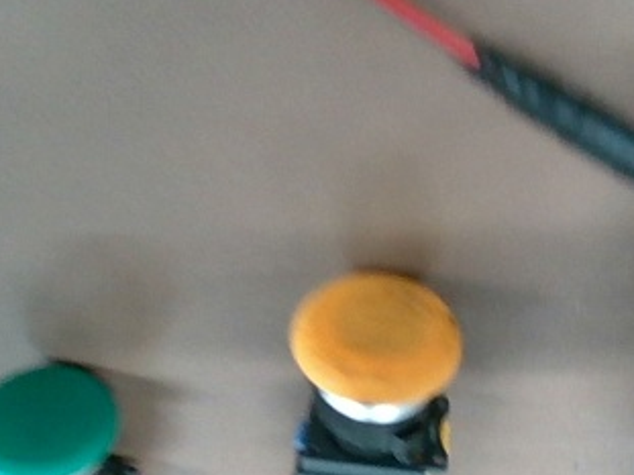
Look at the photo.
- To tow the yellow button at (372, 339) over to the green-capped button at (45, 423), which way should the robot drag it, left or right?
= left
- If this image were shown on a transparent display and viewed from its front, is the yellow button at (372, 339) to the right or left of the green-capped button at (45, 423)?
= right
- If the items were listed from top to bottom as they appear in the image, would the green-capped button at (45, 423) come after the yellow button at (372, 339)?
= yes
